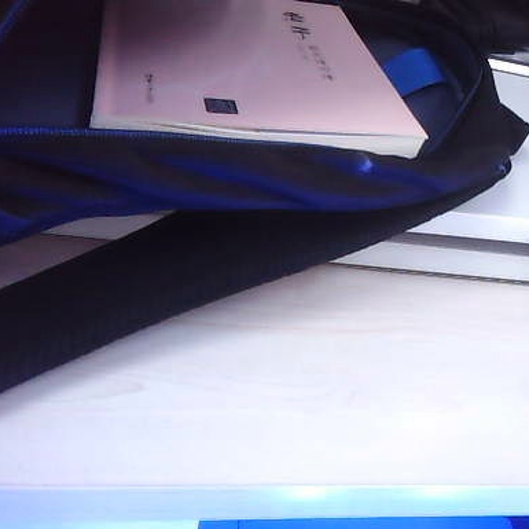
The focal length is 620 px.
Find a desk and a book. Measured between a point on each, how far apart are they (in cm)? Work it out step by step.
Desk: at (362, 399), depth ≈ 31.5 cm
Book: at (245, 70), depth ≈ 33.7 cm
Difference in the image plane ≈ 18.6 cm
Depth difference = 33.7 - 31.5 = 2.2 cm
Total distance = sqrt(difference in the image plane^2 + depth difference^2) = sqrt(18.6^2 + 2.2^2) = 18.7 cm
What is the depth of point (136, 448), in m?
0.262
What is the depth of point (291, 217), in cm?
32.0
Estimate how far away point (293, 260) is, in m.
0.323
